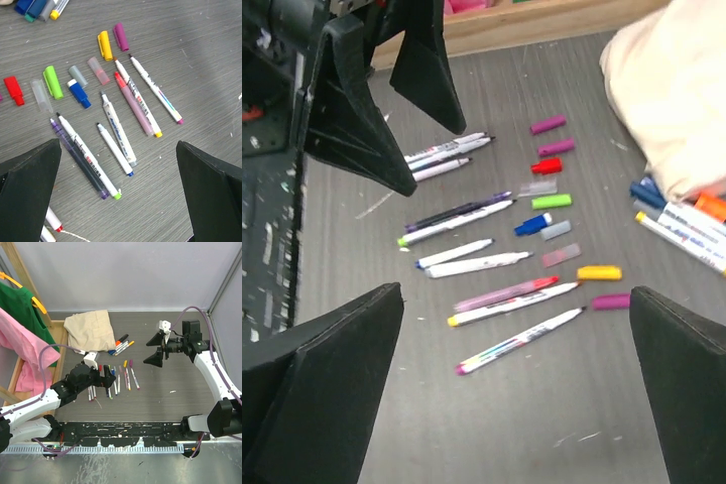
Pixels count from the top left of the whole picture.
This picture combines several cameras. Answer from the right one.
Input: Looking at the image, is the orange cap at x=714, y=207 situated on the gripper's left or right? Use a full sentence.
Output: For alignment with the orange cap at x=714, y=207, the direction of travel is right.
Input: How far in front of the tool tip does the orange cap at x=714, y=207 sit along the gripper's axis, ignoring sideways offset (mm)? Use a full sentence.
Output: Measured along the approach axis, the fingertips are short of the orange cap at x=714, y=207 by 206 millimeters.
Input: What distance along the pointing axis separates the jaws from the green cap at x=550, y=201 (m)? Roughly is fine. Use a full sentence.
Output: The approach-axis offset between the TCP and the green cap at x=550, y=201 is 0.23 meters.
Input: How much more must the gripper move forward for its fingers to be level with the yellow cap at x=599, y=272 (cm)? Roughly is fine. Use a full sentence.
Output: Along where the gripper points, the separation between its tips and the yellow cap at x=599, y=272 is 15 centimeters.
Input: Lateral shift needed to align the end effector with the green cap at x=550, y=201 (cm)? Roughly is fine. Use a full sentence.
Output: Lining my fingers up with the green cap at x=550, y=201 takes a sideways move of 4 centimeters to the right.
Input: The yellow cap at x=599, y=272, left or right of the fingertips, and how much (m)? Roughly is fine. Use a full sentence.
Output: The off-center distance of the yellow cap at x=599, y=272 from the gripper centerline is 0.08 meters to the right.
